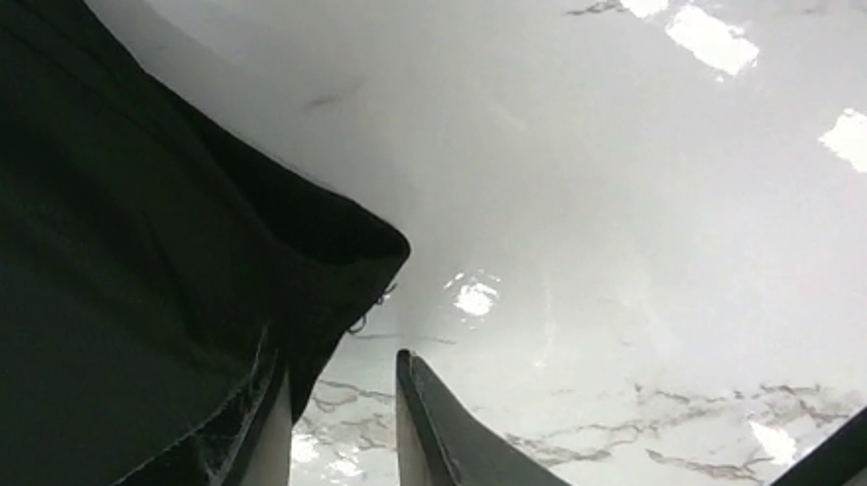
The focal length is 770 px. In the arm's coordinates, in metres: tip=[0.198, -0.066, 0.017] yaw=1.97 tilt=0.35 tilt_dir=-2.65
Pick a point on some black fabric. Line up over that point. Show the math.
Black fabric: pixel (10, 268)
Spot straight below the gripper: (342, 348)
Gap right in the image: about -0.064 m
Gap up in the image: about 0.018 m
Image right, in the arm's axes = (cos(yaw), sin(yaw)) = (cos(1.97), sin(1.97)) = (-0.389, 0.921)
Image up, in the arm's axes = (-sin(yaw), cos(yaw)) = (-0.921, -0.389)
Move = gap right * image right + gap up * image up = -0.064 * (-0.389, 0.921) + 0.018 * (-0.921, -0.389) = (0.008, -0.066) m
Target = tip + move = (0.198, -0.066) + (0.008, -0.066) = (0.206, -0.132) m
Distance to move = sqrt(0.008^2 + (-0.066)^2) = 0.066 m
Lined up before the move (within 0.02 m)? 0.066 >= 0.02, so no
